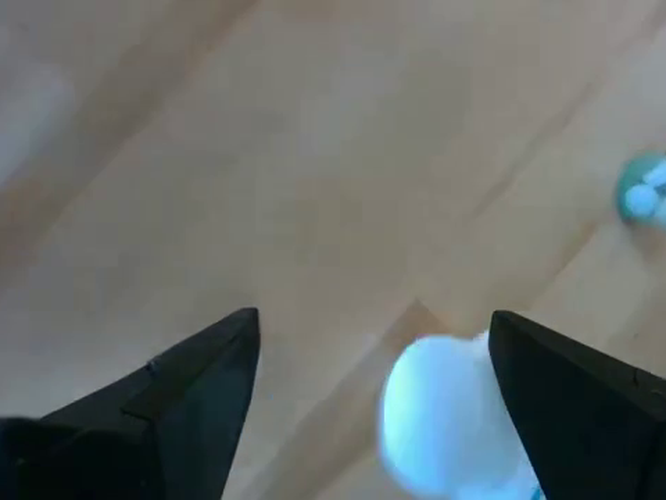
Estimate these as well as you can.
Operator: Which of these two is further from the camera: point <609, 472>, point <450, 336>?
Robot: point <450, 336>
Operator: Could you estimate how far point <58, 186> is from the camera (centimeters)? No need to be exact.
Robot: ~10 cm
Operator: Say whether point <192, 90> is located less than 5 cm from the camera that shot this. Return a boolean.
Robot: false
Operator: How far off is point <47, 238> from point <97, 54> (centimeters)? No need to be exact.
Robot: ~4 cm
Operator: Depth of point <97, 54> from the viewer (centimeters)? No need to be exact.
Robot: ~9 cm
